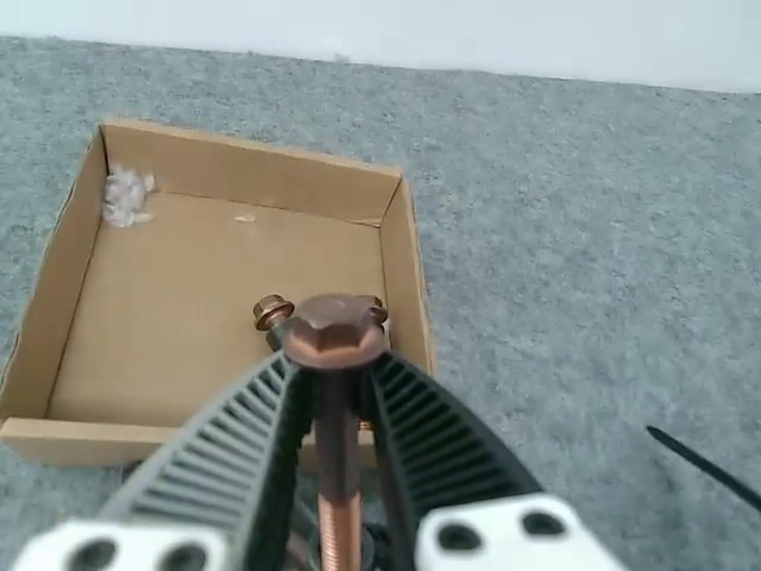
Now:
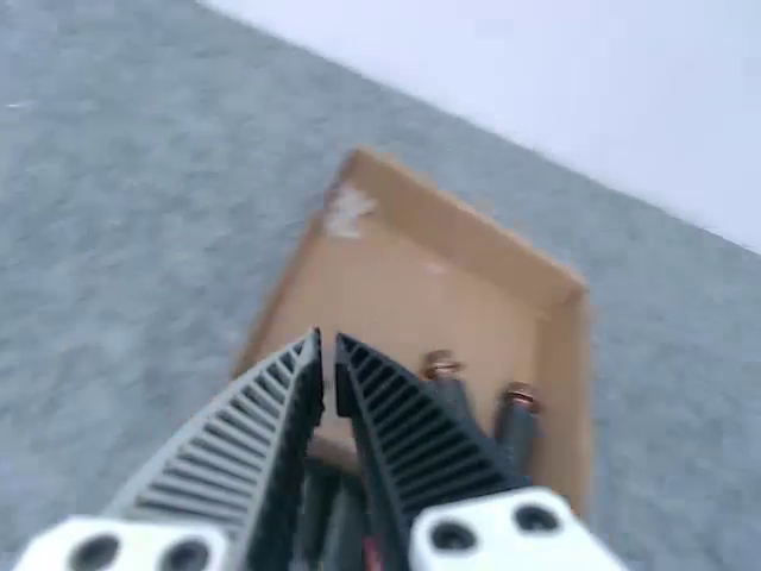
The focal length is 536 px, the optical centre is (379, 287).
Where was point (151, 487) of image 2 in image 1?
on the gripper
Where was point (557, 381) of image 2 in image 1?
[397, 280]
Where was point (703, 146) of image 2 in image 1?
out of view
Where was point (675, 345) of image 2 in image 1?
[524, 200]
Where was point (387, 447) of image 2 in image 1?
on the gripper
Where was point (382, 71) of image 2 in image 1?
[141, 34]
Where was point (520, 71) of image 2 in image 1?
out of view
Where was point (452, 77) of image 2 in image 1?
[215, 14]
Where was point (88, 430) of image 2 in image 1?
out of view
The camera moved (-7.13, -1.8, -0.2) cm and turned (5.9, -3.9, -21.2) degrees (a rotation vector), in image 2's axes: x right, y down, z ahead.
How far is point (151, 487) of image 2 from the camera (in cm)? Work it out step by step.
Match in image 1: it moves with the camera, so can't triangulate
Depth: about 8.2 cm
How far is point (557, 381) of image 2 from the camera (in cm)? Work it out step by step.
Match in image 1: (397, 280)
Lens distortion: small
Without the rotation = (397, 280) rotated by (-5.9, 3.9, 21.2) degrees = (424, 348)
Shift in x = 424 - 557 = -133 px
Pixels from centre = 424 - 379 = 45 px
Depth = (focal length * move right - pixels from centre * move ahead) / shift = (536 * (-7.13) - 45 * (-0.2)) / (-133) = (-3821.68 - (-9)) / (-133) = -3812.68 / (-133) = 28.7 cm
